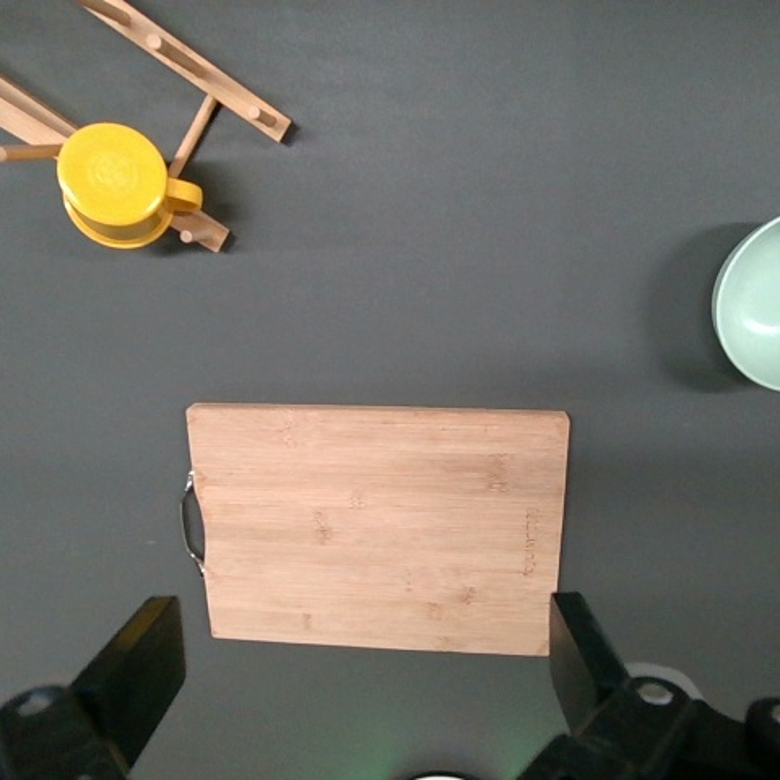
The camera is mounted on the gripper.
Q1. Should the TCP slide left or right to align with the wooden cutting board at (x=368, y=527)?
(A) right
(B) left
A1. B

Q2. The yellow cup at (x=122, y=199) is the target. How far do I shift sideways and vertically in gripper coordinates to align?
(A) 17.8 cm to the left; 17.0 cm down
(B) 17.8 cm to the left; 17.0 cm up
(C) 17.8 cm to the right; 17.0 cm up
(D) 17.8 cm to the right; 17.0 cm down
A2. B

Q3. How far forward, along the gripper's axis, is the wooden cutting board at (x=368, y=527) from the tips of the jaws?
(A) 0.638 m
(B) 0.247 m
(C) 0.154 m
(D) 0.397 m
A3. D

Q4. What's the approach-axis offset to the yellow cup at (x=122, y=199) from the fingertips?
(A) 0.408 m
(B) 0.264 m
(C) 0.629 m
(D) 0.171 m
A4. B

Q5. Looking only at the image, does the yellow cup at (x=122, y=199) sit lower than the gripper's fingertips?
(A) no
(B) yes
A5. A

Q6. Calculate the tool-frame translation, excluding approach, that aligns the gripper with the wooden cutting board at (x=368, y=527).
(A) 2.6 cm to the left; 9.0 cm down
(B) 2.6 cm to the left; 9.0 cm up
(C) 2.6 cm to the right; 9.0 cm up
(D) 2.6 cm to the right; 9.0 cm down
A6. A

